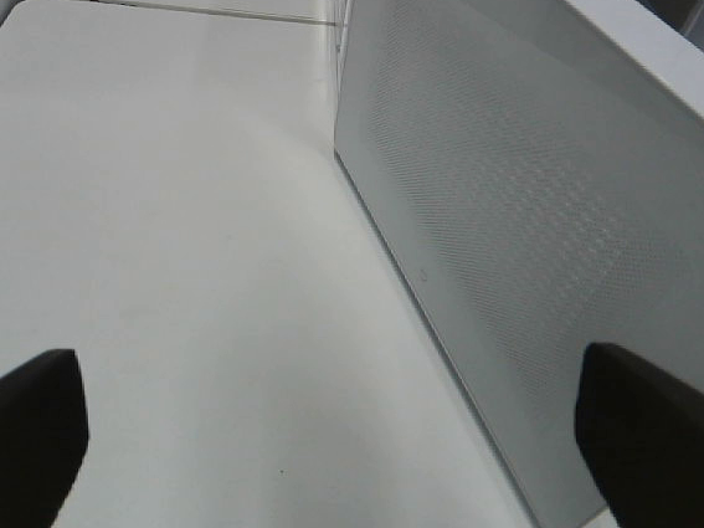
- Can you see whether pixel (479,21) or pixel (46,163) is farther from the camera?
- pixel (46,163)
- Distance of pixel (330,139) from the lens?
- 0.566 m
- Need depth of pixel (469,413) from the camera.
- 0.404 m
